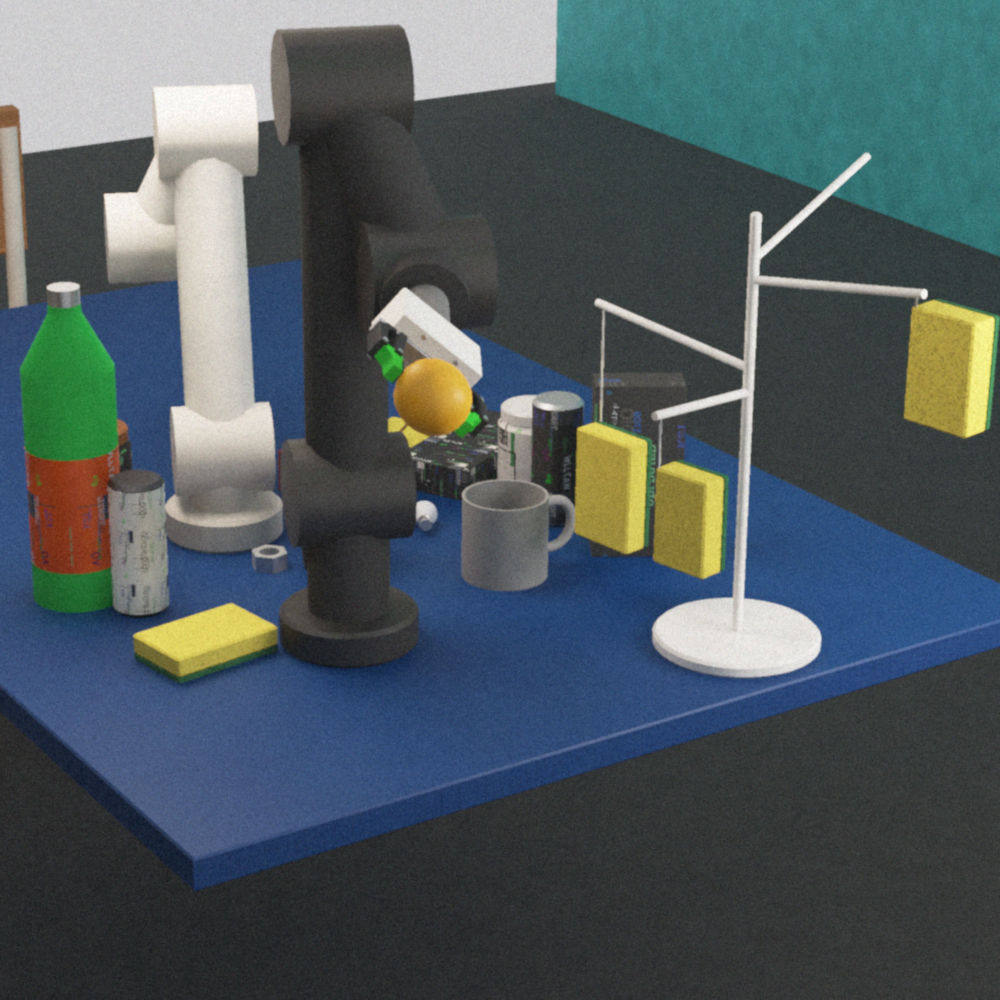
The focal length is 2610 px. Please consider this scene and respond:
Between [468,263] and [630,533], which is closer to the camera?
[468,263]

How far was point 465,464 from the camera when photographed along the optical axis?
9.130 ft

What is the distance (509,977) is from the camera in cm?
324.0

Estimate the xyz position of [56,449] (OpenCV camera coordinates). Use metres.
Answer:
(-0.414, -0.047, 2.439)

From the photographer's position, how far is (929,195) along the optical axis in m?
6.457

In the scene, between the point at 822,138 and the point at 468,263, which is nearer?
the point at 468,263

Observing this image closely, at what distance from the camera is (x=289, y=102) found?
220.7 centimetres

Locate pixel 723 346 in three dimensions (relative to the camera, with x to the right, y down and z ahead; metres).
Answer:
(0.479, -0.329, 5.603)

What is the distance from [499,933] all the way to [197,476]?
0.972 metres

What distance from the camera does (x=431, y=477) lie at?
2.790 m

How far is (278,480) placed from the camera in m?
2.799

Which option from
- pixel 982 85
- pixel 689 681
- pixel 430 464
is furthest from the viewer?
pixel 982 85

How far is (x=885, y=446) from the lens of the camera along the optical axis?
503.3cm

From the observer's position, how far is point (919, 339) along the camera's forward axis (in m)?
2.198

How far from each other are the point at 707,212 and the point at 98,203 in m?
1.548

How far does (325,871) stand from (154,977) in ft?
1.084

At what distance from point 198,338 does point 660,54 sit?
16.150 feet
